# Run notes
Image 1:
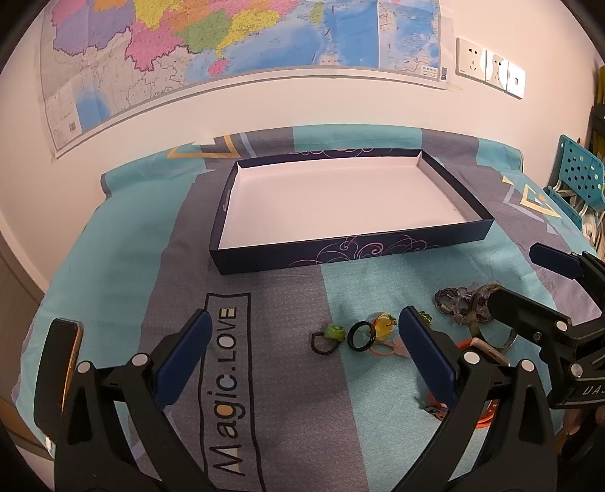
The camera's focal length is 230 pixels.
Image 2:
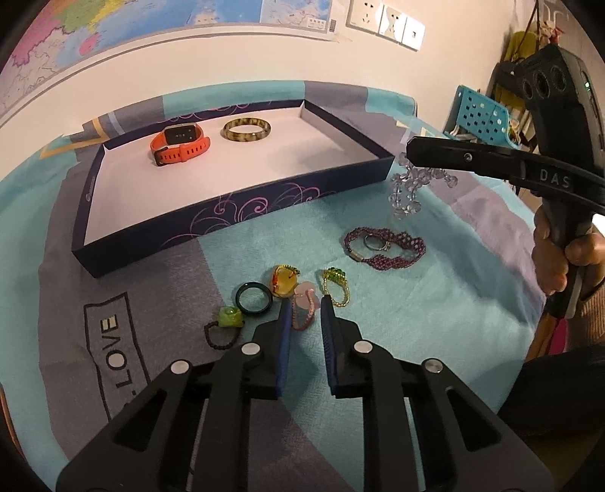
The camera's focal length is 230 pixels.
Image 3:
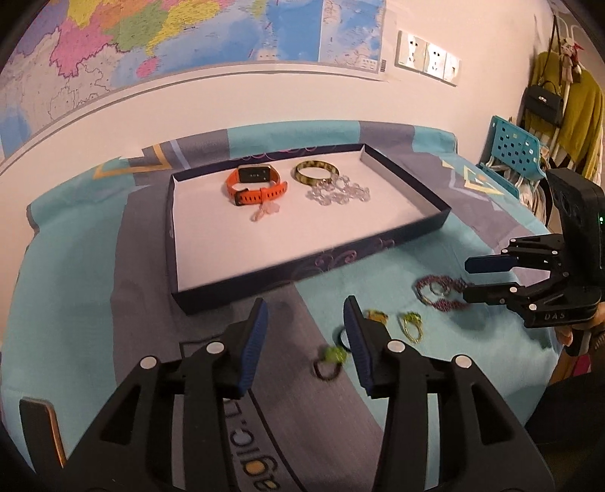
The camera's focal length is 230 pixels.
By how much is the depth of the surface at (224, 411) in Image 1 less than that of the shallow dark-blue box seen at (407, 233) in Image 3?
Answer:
0.101 m
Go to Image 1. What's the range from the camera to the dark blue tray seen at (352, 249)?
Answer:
approximately 0.198 m
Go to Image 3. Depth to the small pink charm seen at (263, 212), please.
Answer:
approximately 0.245 m
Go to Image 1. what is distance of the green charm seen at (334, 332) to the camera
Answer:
approximately 0.153 m
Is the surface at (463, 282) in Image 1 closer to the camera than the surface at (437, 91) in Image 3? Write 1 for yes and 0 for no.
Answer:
1
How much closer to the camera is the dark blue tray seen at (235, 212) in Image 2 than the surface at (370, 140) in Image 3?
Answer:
0.276 m
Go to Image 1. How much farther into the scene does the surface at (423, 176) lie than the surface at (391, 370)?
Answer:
approximately 0.185 m
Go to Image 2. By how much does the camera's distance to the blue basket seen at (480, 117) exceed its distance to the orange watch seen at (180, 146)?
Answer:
approximately 0.369 m
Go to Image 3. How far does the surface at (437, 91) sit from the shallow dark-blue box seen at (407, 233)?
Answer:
approximately 0.493 m
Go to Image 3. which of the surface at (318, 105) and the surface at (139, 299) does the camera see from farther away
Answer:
the surface at (318, 105)
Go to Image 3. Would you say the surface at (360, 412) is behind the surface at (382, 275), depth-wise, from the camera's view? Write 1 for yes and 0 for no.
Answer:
0
